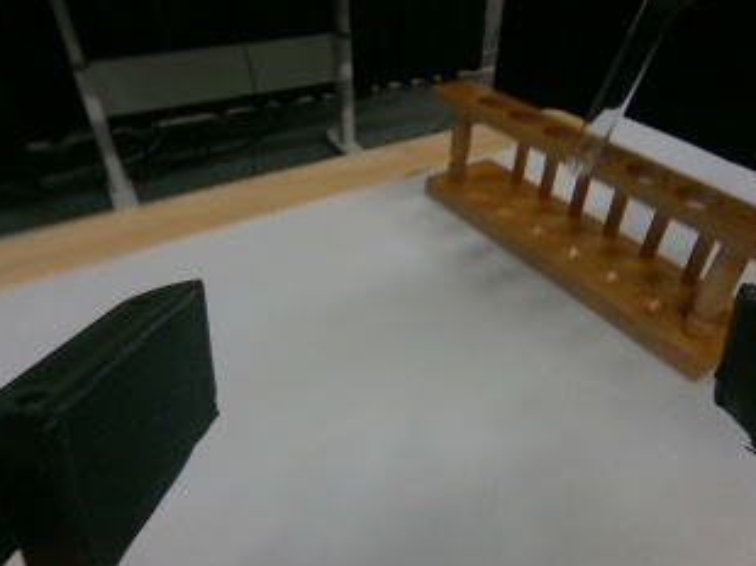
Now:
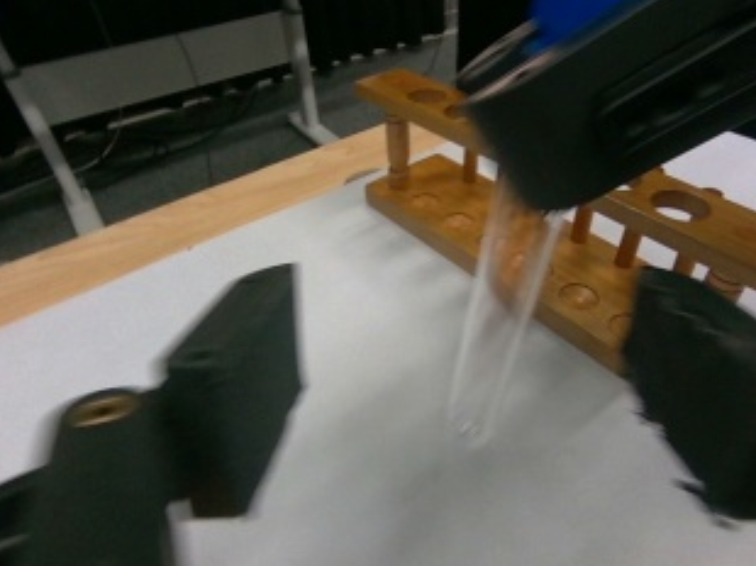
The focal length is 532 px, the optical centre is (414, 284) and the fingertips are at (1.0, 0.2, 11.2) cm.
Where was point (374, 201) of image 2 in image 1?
[433, 191]
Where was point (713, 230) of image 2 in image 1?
[725, 217]
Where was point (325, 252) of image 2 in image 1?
[387, 228]
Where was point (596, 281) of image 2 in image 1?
[621, 267]
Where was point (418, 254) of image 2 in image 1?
[469, 236]
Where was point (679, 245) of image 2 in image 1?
[700, 225]
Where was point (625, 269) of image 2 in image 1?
[648, 260]
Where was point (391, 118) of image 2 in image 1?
[460, 120]
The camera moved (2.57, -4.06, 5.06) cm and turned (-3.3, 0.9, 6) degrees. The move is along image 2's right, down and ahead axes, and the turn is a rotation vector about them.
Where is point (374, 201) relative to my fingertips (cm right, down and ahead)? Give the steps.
Match in image 1: (433, 191)
Lens distortion: small
With the camera's turn undone = (433, 191) rotated by (3.3, -0.9, -6) degrees = (413, 158)
Shift in y = 158 - 201 = -43 px
Pixels from centre = 158 - 284 = -126 px
Depth = (focal length * move down - pixels from centre * move ahead) / shift = (532 * (-4.06) - (-126) * 5.06) / (-43) = (-2159.92 - (-637.56)) / (-43) = -1522.36 / (-43) = 35.4 cm
Right of the camera = (x - centre x) * depth / focal length = (374 - 414) * 35.4 / 532 = -2.7 cm
Down from the camera = (y - centre y) * depth / focal length = (201 - 284) * 35.4 / 532 = -5.5 cm
From the fingertips = (right, down, depth) - fingertips = (-2.7, -5.5, 35.4) - (1.0, 0.2, 11.2) = (-3.7, -5.7, 24.2) cm
Between the fingers? no
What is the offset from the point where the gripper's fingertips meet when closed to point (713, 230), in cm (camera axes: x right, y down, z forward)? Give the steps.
Match in image 1: (725, 217)
Lens distortion: small
With the camera's turn undone = (725, 217) rotated by (3.3, -0.9, -6) degrees = (707, 154)
Shift in y = 154 - 230 = -76 px
Pixels from centre = 154 - 284 = -130 px
Depth = (focal length * move down - pixels from centre * move ahead) / shift = (532 * (-4.06) - (-130) * 5.06) / (-76) = (-2159.92 - (-657.8)) / (-76) = -1502.12 / (-76) = 19.8 cm
Right of the camera = (x - centre x) * depth / focal length = (713 - 414) * 19.8 / 532 = 11.1 cm
Down from the camera = (y - centre y) * depth / focal length = (230 - 284) * 19.8 / 532 = -2.0 cm
From the fingertips = (right, down, depth) - fingertips = (11.1, -2.0, 19.8) - (1.0, 0.2, 11.2) = (10.1, -2.2, 8.6) cm
Between the fingers? no
